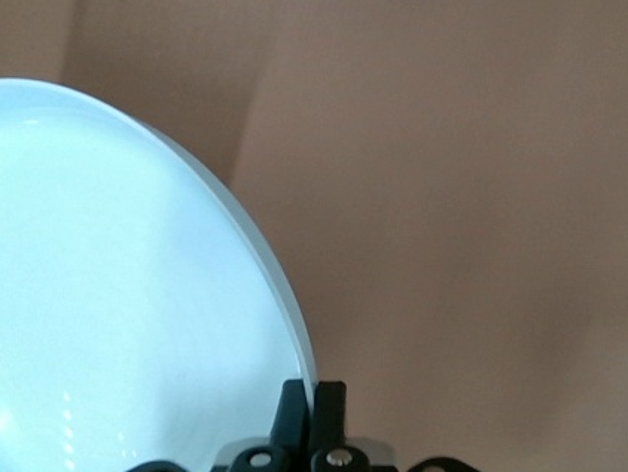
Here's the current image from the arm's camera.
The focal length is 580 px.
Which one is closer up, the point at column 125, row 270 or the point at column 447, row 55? The point at column 125, row 270, it seems.
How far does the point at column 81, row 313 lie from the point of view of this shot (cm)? Estimated at 19.0 centimetres.
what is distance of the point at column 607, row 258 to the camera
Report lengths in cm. Roughly 55.4 centimetres from the viewpoint.
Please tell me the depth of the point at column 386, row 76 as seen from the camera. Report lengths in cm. Roughly 51.3 centimetres from the viewpoint.
